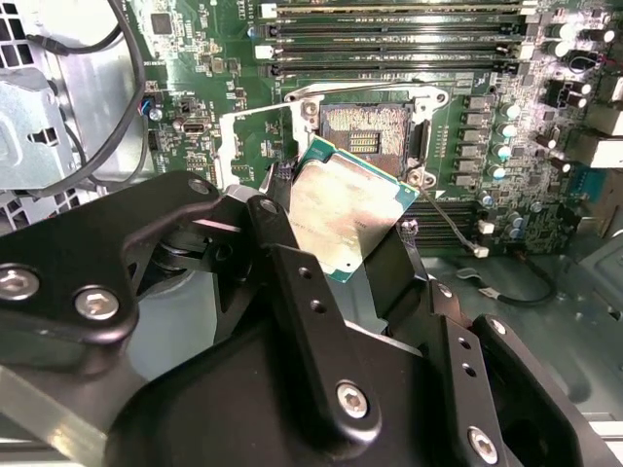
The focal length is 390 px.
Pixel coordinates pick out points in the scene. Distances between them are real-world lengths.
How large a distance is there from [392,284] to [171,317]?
6.39 inches

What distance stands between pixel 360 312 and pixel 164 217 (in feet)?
0.585

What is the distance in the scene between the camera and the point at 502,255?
299 millimetres

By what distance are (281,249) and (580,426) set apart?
0.261 feet

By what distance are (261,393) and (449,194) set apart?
0.239 m

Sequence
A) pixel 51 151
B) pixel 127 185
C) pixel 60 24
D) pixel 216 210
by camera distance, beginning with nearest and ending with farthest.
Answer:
pixel 216 210
pixel 51 151
pixel 60 24
pixel 127 185

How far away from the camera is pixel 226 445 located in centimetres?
5.7

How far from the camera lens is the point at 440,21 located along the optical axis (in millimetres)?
220

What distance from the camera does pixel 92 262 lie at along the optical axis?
0.072 metres

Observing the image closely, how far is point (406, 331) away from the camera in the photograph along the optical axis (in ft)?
0.383

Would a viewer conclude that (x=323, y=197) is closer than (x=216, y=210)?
No

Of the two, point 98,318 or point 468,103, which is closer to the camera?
point 98,318

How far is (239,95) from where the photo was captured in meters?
0.240

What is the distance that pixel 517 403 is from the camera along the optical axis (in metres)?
0.097

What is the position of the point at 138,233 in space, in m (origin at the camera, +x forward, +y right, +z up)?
(0.084, -0.037, -0.001)

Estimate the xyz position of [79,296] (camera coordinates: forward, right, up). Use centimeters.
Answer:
(6.4, -3.9, -1.1)

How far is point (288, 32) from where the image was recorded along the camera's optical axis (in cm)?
22.0

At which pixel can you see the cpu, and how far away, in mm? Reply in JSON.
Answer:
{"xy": [345, 209], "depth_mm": 149}
